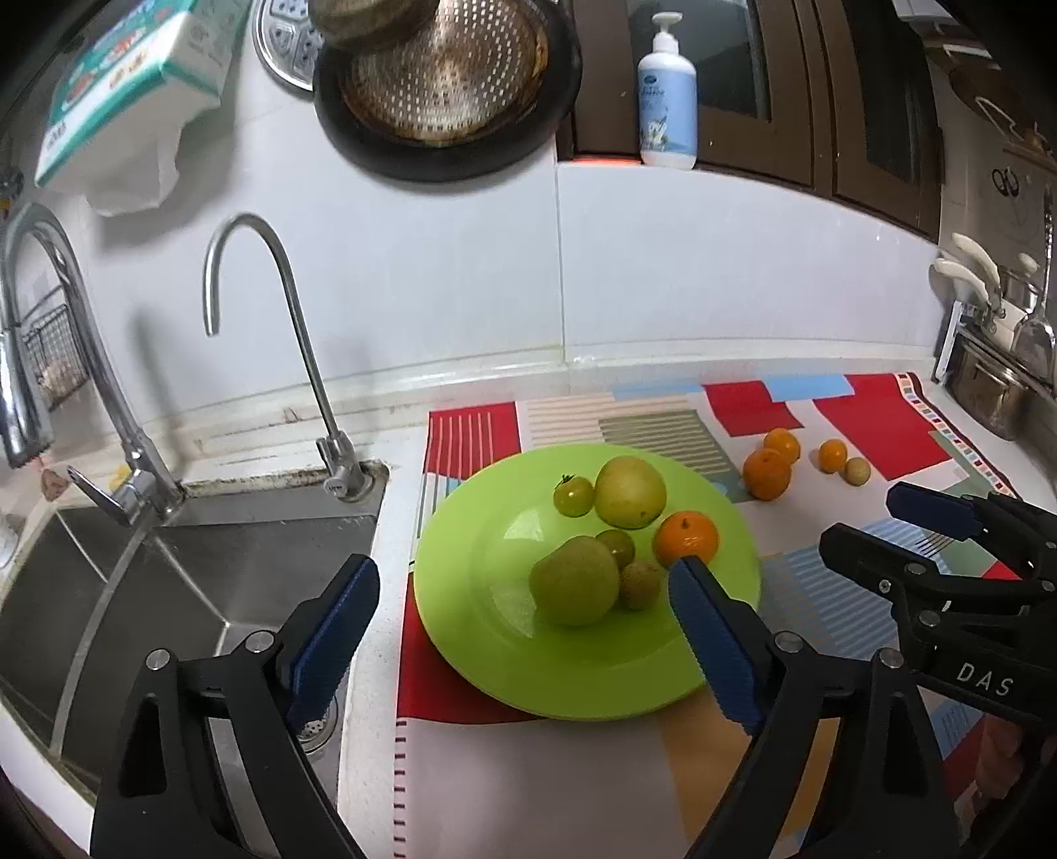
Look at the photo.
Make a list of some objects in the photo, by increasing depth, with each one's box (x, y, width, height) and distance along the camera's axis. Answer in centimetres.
1. green pear: [529, 536, 91, 90], 20.0 cm
2. small orange tomato: [653, 511, 66, 57], 22.6 cm
3. green tomato: [596, 529, 40, 41], 23.9 cm
4. green pear: [595, 456, 72, 74], 25.4 cm
5. green plate: [414, 444, 346, 276], 26.4 cm
6. small orange tomato: [742, 447, 49, 54], 27.6 cm
7. small brown fruit: [842, 457, 29, 29], 27.9 cm
8. green tomato: [553, 475, 42, 42], 28.0 cm
9. small orange tomato: [818, 438, 30, 36], 29.4 cm
10. small orange tomato: [762, 428, 39, 37], 31.2 cm
11. metal faucet: [203, 213, 169, 287], 32.8 cm

